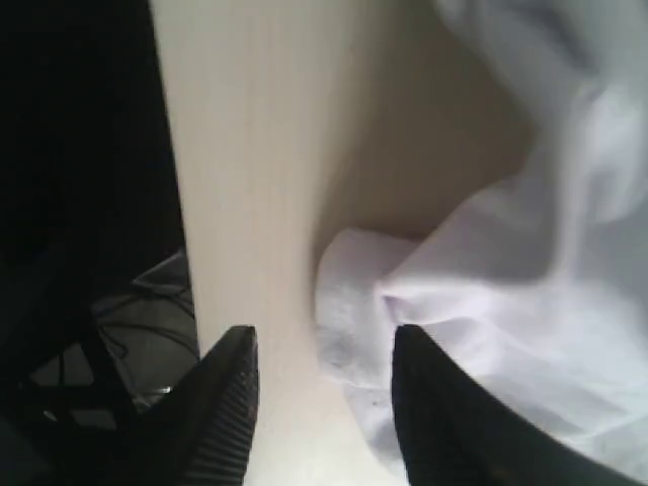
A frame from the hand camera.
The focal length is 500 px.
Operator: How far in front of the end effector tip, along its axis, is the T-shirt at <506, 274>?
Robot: 8.2 centimetres.
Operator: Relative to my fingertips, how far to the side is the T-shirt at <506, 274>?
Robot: Right by 7.4 centimetres.
